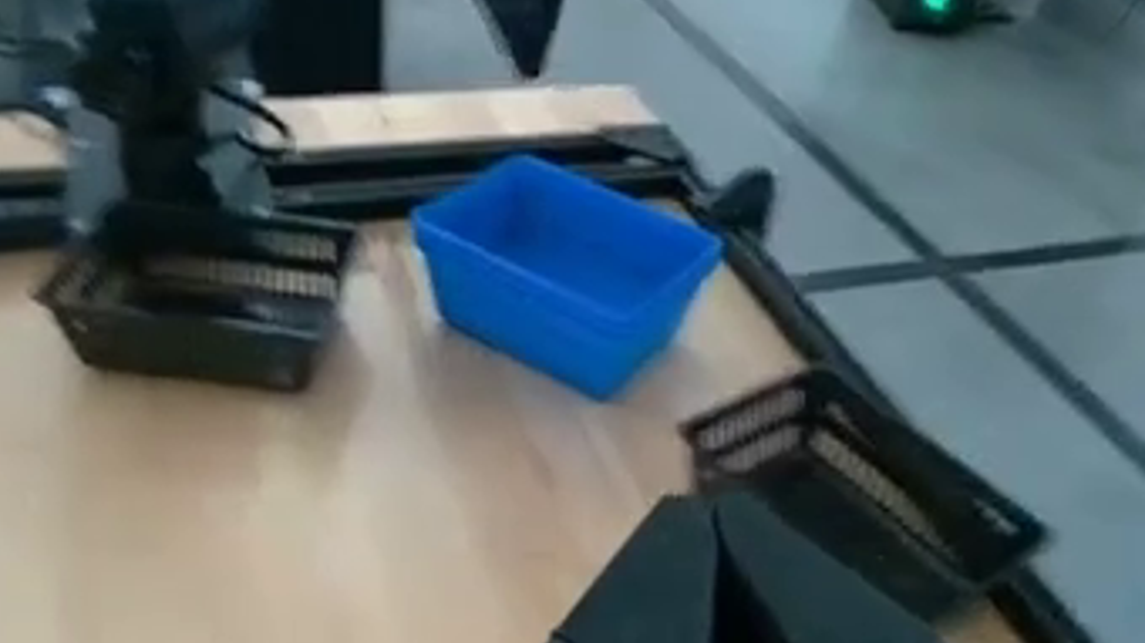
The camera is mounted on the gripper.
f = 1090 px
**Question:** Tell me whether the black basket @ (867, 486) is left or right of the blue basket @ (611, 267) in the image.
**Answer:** Right.

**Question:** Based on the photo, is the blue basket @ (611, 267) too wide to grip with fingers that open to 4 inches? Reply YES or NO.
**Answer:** YES.

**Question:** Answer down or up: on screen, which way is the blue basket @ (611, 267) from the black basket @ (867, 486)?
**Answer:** Up.

